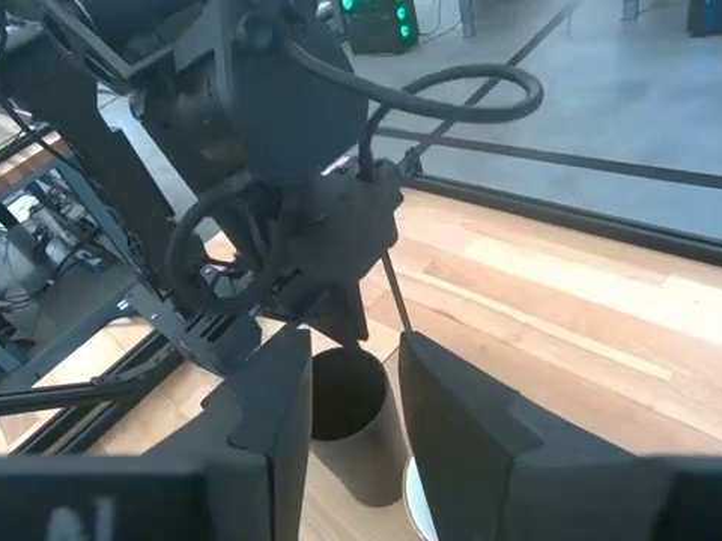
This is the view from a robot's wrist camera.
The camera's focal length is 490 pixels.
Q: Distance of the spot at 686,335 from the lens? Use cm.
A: ~49.0 centimetres
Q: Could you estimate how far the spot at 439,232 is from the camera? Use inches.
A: ~26.9 inches
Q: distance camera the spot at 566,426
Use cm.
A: ~6.8 centimetres
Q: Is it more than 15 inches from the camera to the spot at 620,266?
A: Yes
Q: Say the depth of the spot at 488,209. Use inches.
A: ~27.5 inches
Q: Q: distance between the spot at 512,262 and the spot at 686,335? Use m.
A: ~0.190 metres
